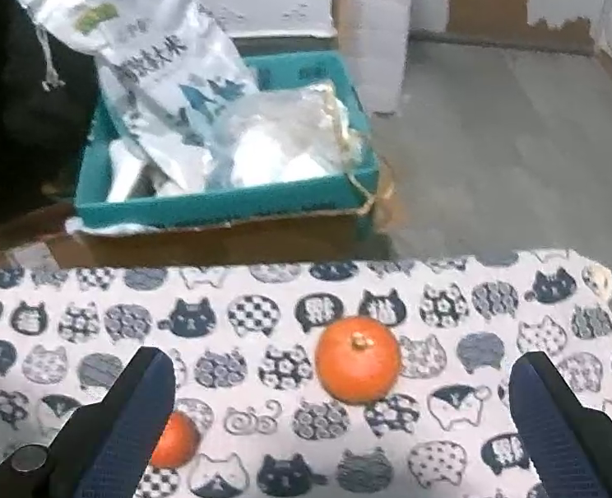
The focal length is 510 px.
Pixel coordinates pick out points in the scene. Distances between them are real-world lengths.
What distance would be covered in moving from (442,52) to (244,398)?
1.456 m

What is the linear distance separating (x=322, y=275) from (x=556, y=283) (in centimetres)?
20.5

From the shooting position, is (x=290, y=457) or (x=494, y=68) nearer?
(x=290, y=457)

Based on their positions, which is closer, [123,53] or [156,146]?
[123,53]

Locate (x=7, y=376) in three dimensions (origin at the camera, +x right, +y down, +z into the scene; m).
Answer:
(-0.255, 0.110, 0.371)

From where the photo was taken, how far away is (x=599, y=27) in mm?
1475

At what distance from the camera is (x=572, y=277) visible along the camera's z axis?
400 mm

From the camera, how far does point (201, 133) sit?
0.587 m

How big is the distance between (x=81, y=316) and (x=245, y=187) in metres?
0.233

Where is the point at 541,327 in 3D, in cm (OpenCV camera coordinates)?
(19.5, 6.7, 38.7)

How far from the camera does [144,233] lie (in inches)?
22.11

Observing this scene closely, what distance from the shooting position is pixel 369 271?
42.6 cm

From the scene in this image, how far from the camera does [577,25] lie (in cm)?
148.7

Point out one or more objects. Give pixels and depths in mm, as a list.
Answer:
- big orange [357,358]: 341 mm

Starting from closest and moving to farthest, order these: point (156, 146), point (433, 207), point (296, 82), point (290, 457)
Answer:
point (290, 457)
point (156, 146)
point (296, 82)
point (433, 207)

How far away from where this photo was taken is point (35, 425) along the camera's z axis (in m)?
0.347

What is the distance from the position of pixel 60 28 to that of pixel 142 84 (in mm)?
118

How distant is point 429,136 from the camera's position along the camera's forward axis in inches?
47.85
